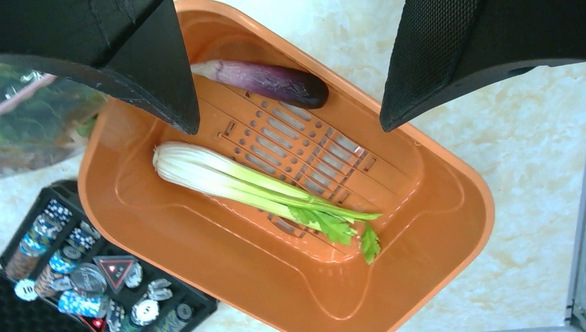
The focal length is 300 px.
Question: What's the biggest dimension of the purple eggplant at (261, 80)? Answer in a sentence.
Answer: It comes to about 152 millimeters.

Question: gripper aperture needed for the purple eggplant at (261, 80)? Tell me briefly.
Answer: roughly 36 millimeters

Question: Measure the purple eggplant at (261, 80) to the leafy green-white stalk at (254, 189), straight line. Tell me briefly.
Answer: ~146 millimeters

